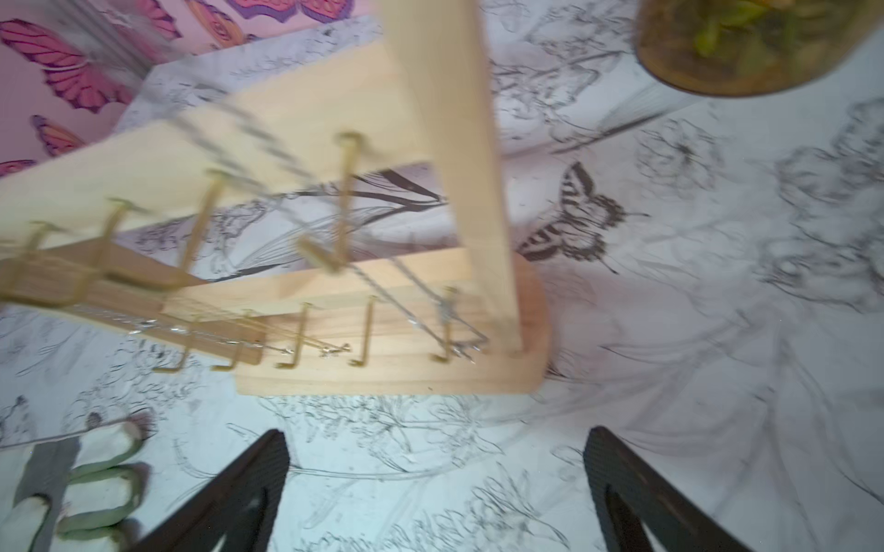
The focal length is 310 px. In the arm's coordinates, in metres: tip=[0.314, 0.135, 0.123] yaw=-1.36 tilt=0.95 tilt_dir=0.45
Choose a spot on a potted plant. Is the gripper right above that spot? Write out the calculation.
Potted plant: pixel (746, 47)
Where the gripper would land: (493, 439)
Gap right in the picture ≈ 0.183 m
Gap up in the picture ≈ 0.211 m
Picture right, in the arm's axes = (cos(yaw), sin(yaw)) = (cos(-1.36), sin(-1.36)) = (0.209, -0.978)
Picture up, in the arm's axes = (-sin(yaw), cos(yaw)) = (0.978, 0.209)
Move = gap right · picture right + gap up · picture up = 0.183 · (0.209, -0.978) + 0.211 · (0.978, 0.209) = (0.245, -0.135) m
New position = tip + move = (0.314, 0.135) + (0.245, -0.135) = (0.559, 0.000) m
Distance to move = √(0.245² + (-0.135)²) = 0.280 m
Lined up (within 0.02 m)? 0.280 ≥ 0.02, so no
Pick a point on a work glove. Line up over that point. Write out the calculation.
Work glove: pixel (85, 478)
Where the gripper would land: (493, 439)
Gap right in the picture ≈ -0.356 m
Gap up in the picture ≈ -0.034 m
Picture right, in the arm's axes = (cos(yaw), sin(yaw)) = (cos(-1.36), sin(-1.36)) = (0.209, -0.978)
Picture up, in the arm's axes = (-sin(yaw), cos(yaw)) = (0.978, 0.209)
Move = gap right · picture right + gap up · picture up = -0.356 · (0.209, -0.978) + (-0.034) · (0.978, 0.209) = (-0.108, 0.341) m
New position = tip + move = (0.314, 0.135) + (-0.108, 0.341) = (0.206, 0.476) m
Distance to move = √((-0.108)² + 0.341²) = 0.358 m
Lined up before moving (within 0.02 m)? 0.358 ≥ 0.02, so no
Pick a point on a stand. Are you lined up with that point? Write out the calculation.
Stand: pixel (459, 168)
Where the gripper would land: (493, 439)
Gap right in the picture ≈ 0.023 m, after correcting for the viewing angle (in raw pixels, the point is left of the landing spot)
Gap up in the picture ≈ 0.049 m
Picture right, in the arm's axes = (cos(yaw), sin(yaw)) = (cos(-1.36), sin(-1.36)) = (0.209, -0.978)
Picture up, in the arm's axes = (-sin(yaw), cos(yaw)) = (0.978, 0.209)
Move = gap right · picture right + gap up · picture up = 0.023 · (0.209, -0.978) + 0.049 · (0.978, 0.209) = (0.053, -0.012) m
New position = tip + move = (0.314, 0.135) + (0.053, -0.012) = (0.367, 0.123) m
Distance to move = √(0.053² + (-0.012)²) = 0.054 m
Lined up (within 0.02 m)? 0.054 ≥ 0.02, so no
